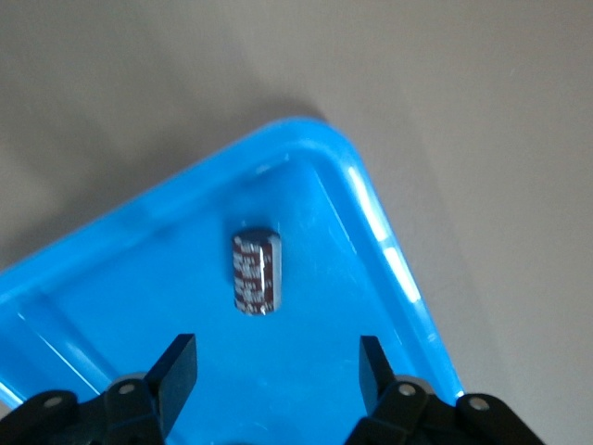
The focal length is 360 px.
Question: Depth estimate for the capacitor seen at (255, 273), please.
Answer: 20.8 centimeters

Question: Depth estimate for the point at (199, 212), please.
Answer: 22.0 centimeters

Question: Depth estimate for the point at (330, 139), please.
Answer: 18.0 centimeters

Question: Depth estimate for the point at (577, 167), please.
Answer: 23.4 centimeters

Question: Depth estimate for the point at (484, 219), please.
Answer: 24.1 centimeters

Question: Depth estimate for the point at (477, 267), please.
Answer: 25.5 centimeters

